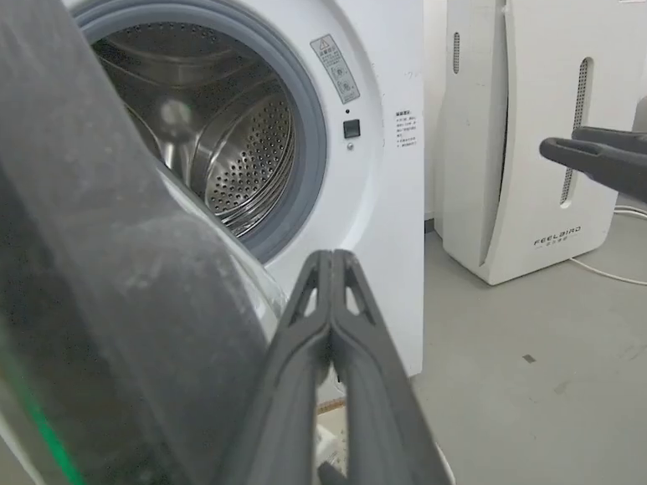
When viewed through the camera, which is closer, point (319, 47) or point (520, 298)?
point (319, 47)

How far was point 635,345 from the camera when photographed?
0.748 metres

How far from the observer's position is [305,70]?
0.467 metres

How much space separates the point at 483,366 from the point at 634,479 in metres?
0.274

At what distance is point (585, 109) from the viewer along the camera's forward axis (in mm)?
794

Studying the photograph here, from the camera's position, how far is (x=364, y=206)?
560 millimetres

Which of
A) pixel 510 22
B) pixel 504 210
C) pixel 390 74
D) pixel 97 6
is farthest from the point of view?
pixel 504 210

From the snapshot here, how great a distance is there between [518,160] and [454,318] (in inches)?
14.06

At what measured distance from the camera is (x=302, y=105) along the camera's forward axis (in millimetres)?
486

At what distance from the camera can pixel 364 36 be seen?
17.86 inches

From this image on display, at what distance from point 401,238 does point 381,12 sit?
0.297 meters

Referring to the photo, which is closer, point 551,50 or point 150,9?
point 150,9

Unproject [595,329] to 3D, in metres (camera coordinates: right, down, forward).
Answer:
(0.551, 0.179, 0.799)

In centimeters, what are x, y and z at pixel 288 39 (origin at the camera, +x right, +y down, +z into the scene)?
(-4.0, -22.4, 44.5)

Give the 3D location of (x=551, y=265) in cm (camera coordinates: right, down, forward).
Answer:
(57.4, 5.9, 100.6)

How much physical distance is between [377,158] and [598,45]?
0.550 m

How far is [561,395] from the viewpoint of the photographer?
0.680m

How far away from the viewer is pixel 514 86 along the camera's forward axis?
0.737 metres

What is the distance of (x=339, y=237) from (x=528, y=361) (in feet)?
1.538

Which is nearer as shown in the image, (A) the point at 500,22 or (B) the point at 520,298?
(A) the point at 500,22

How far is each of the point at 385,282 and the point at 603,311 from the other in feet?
1.839

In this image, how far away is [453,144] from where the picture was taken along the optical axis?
95.8 centimetres

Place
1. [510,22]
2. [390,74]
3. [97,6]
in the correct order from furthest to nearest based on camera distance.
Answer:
[510,22], [390,74], [97,6]
